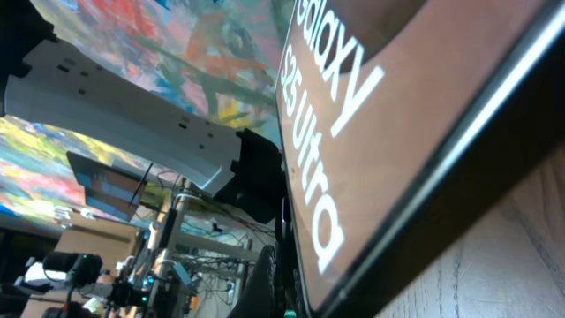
I'd like to know the distance between the spot at pixel (15, 188) and the spot at pixel (71, 176).
[a] 5.5 feet [b] 1.6 feet [c] 3.0 feet [d] 0.9 feet
c
What is the depth value of the spot at pixel (159, 287)?
[a] 1.8 feet [b] 2.7 feet [c] 4.0 feet [d] 6.0 feet
c
Next: the spot at pixel (166, 73) or the spot at pixel (217, 35), which is closer to the camera?
[a] the spot at pixel (166, 73) [b] the spot at pixel (217, 35)
b
Find the depth of the spot at pixel (15, 188).
[a] 5.1 feet [b] 8.0 feet [c] 12.6 feet
b
Is it the spot at pixel (71, 176) or the spot at pixel (125, 239) that's farther from the camera?
[a] the spot at pixel (125, 239) [b] the spot at pixel (71, 176)
a
